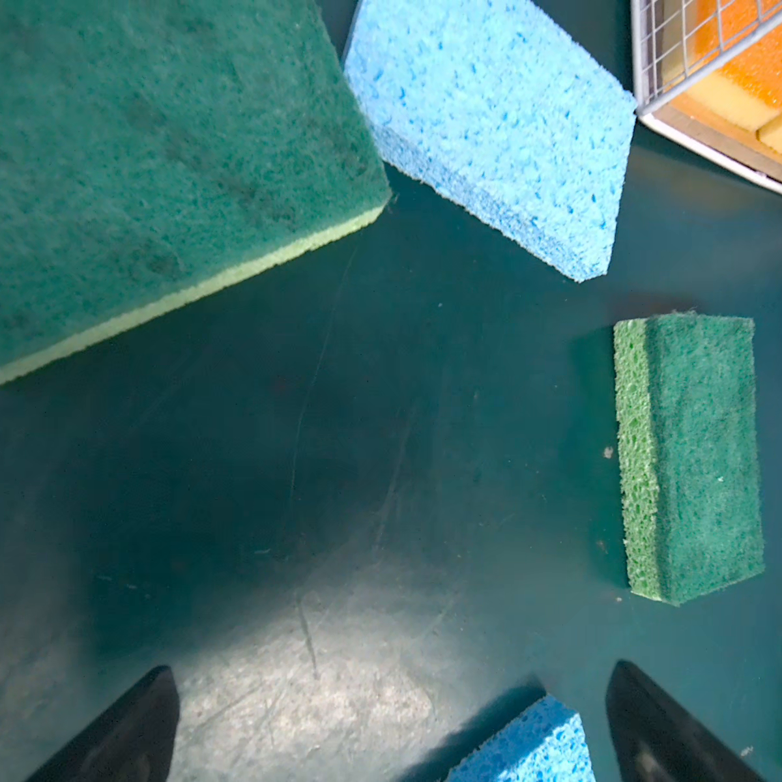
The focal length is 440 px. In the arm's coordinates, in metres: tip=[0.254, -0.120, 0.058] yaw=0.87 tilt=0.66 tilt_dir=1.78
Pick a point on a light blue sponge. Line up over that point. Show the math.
Light blue sponge: at (537, 751)
Going straight down, the gripper lands at: (329, 590)
Gap right in the picture ~ 0.070 m
Gap up in the picture ~ -0.058 m
Picture right, in the arm's axes = (cos(yaw), sin(yaw)) = (cos(0.87), sin(0.87)) = (0.645, 0.764)
Picture up, in the arm's axes = (-sin(yaw), cos(yaw)) = (-0.764, 0.645)
Move = gap right * picture right + gap up * picture up = 0.070 * (0.645, 0.764) + (-0.058) * (-0.764, 0.645) = (0.089, 0.016) m
New position = tip + move = (0.254, -0.120) + (0.089, 0.016) = (0.343, -0.104) m
Distance to move = sqrt(0.089**2 + 0.016**2) = 0.090 m
Lined up before the move (within 0.02 m)? 0.090 >= 0.02, so no
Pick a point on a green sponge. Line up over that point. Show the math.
Green sponge: at (76, 161)
Going straight down, the gripper lands at: (329, 590)
Gap right in the picture ~ -0.064 m
Gap up in the picture ~ 0.102 m
Picture right, in the arm's axes = (cos(yaw), sin(yaw)) = (cos(0.87), sin(0.87)) = (0.645, 0.764)
Picture up, in the arm's axes = (-sin(yaw), cos(yaw)) = (-0.764, 0.645)
Move = gap right * picture right + gap up * picture up = -0.064 * (0.645, 0.764) + 0.102 * (-0.764, 0.645) = (-0.119, 0.017) m
New position = tip + move = (0.254, -0.120) + (-0.119, 0.017) = (0.135, -0.103) m
Distance to move = sqrt((-0.119)**2 + 0.017**2) = 0.120 m
Lined up before the move (within 0.02 m)? 0.120 >= 0.02, so no
